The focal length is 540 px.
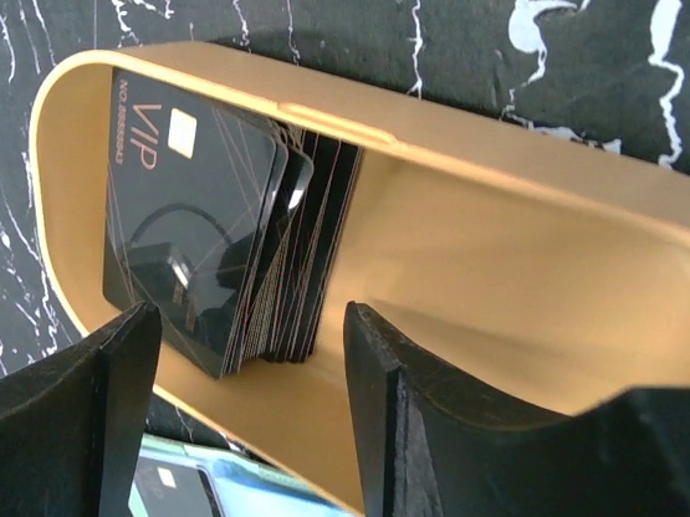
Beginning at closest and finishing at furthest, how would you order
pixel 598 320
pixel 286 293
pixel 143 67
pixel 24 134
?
pixel 143 67 → pixel 598 320 → pixel 286 293 → pixel 24 134

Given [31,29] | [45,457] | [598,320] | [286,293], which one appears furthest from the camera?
[31,29]

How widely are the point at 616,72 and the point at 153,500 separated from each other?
0.271 m

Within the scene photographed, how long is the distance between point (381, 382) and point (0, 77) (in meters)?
0.210

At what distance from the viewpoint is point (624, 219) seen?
0.090 metres

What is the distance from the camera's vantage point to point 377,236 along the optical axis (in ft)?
0.516

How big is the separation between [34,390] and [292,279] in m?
0.088

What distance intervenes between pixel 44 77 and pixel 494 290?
181 millimetres

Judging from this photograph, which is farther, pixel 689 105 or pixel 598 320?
pixel 598 320

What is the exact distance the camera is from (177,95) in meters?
0.130

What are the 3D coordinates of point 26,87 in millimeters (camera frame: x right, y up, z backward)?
(-128, 69, -202)

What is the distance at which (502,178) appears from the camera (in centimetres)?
9.5

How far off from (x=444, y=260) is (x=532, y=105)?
0.045 m

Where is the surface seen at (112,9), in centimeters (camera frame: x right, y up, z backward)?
(-7.7, 8.2, -16.8)

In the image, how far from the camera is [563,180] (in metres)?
0.097

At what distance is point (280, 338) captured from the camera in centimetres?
17.4

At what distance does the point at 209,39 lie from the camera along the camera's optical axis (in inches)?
6.18

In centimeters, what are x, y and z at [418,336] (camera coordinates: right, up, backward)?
(2.1, -2.3, -16.6)

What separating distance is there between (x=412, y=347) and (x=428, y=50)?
7.2 cm

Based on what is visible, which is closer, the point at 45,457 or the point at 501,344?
the point at 45,457

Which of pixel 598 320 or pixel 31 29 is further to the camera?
pixel 31 29

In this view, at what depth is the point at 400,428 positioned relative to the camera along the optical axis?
0.272ft

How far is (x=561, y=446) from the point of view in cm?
4.5
